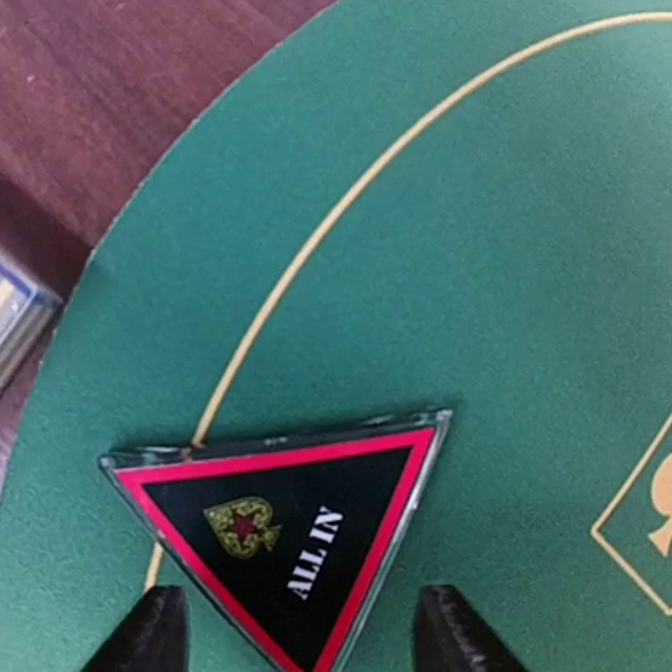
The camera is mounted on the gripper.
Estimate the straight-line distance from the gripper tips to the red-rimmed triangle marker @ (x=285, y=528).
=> Around 0.7 in.
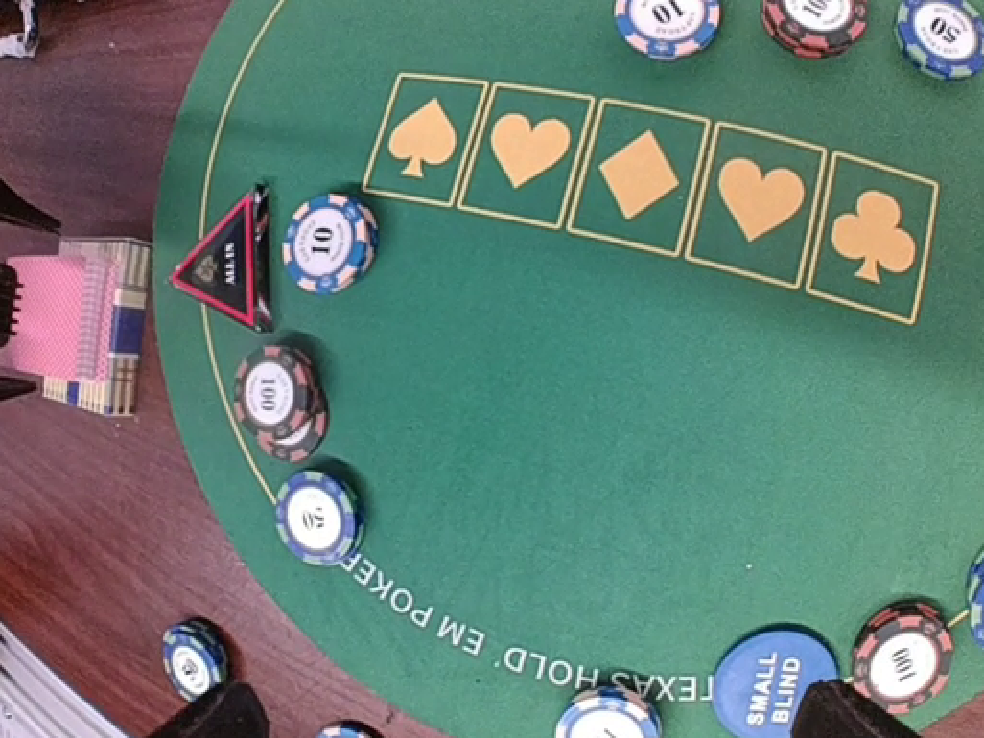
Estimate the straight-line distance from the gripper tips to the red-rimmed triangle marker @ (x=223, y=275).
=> Around 9.7 in.
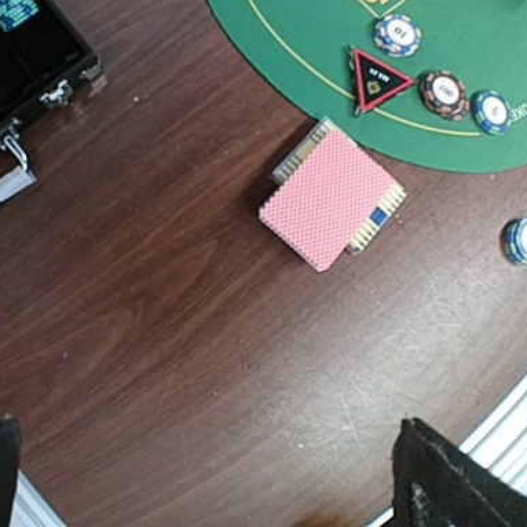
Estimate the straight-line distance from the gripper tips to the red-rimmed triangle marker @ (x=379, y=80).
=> Around 14.0 in.
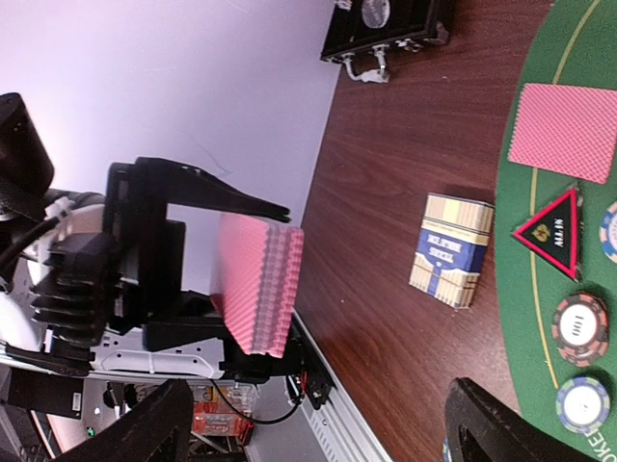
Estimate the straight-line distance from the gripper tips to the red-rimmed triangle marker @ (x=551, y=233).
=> Around 7.7 in.
